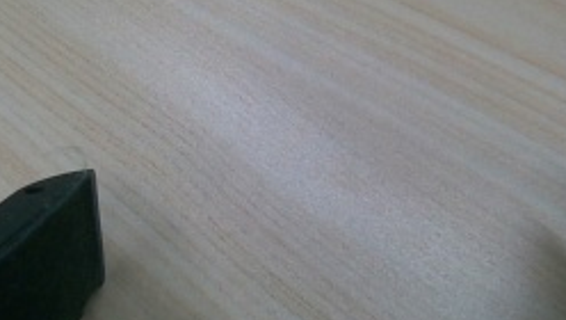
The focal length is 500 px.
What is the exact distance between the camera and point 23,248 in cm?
6.2

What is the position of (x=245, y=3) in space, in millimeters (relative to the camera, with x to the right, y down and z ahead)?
(-10, -41, 128)

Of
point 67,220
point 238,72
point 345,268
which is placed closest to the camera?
point 67,220

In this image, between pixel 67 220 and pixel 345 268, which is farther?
pixel 345 268

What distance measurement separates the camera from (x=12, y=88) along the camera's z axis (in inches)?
4.64

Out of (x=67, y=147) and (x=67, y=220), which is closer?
(x=67, y=220)

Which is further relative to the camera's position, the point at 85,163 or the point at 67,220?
the point at 85,163

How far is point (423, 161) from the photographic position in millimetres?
108

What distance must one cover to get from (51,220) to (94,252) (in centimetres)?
2.0

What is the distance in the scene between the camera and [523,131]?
0.362 ft

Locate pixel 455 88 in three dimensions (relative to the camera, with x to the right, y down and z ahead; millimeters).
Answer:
(41, -17, 116)

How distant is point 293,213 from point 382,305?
0.082ft

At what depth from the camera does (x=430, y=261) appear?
0.098 m

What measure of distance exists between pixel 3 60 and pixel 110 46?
26mm

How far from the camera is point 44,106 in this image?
0.115m

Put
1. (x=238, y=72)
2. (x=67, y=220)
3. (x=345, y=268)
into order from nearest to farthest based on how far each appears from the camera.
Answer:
(x=67, y=220) → (x=345, y=268) → (x=238, y=72)

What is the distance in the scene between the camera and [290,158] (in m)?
0.108

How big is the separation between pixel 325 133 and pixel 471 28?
0.158 feet

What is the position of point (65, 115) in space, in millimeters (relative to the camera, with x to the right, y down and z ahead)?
(-50, -10, 114)

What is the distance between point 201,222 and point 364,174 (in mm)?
36

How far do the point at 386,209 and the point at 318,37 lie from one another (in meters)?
0.047

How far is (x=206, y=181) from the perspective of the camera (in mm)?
106

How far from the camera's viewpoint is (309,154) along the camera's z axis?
0.109 meters
